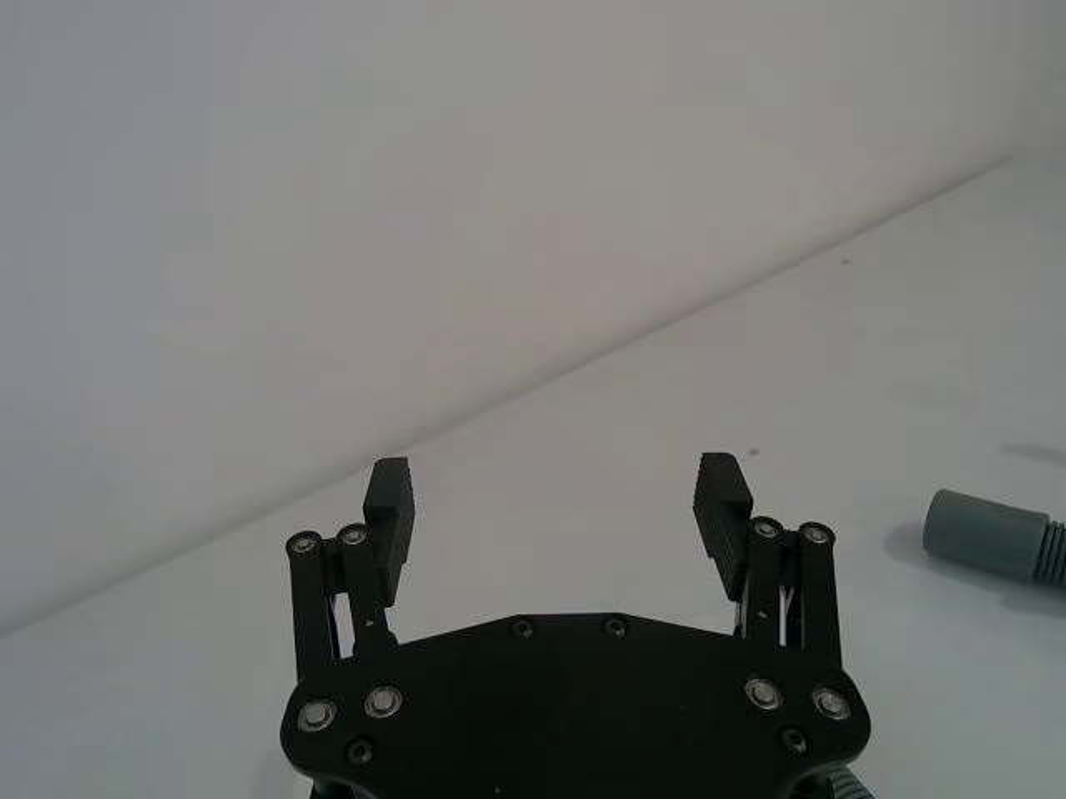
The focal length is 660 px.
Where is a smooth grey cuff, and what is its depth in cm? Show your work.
Position in the image: (986, 533)
Edge pixels: (977, 566), (993, 503)
Size in pixels = sqrt((993 - 977)^2 + (566 - 503)^2) = 65 px
Real size ≈ 2.5 cm
Depth = focal length * real size / size in pixels = 660 * 2.5 / 65 = 25.4 cm
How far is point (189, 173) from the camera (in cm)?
28.1
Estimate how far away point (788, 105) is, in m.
0.47
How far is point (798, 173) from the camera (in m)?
0.50
